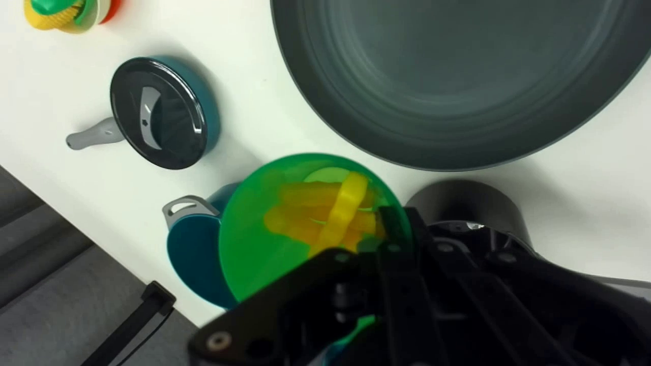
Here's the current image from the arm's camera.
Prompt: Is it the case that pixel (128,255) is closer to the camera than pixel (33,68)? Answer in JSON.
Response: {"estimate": false}

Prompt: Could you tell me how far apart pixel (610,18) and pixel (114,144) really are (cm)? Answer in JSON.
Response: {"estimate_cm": 46}

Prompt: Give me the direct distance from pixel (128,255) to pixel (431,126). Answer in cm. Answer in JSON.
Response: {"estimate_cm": 43}

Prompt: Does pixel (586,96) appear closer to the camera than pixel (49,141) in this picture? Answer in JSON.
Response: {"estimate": true}

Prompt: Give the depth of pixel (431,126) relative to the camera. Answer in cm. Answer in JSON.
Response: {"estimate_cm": 31}

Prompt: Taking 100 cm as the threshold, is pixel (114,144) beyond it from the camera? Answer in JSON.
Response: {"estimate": false}

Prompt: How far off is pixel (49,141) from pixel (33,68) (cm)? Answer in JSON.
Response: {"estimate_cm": 9}

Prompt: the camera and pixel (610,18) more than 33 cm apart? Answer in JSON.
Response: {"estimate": false}

